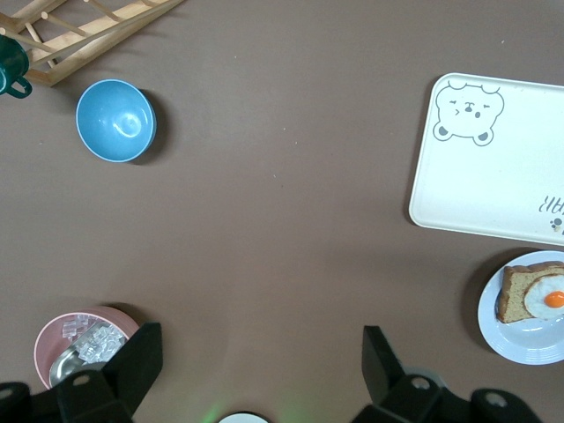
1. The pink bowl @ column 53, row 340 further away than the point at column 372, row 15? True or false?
true
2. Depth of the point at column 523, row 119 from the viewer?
57.9 cm
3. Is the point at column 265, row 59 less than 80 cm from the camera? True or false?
true
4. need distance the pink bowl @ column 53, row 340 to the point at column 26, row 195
28.6 cm
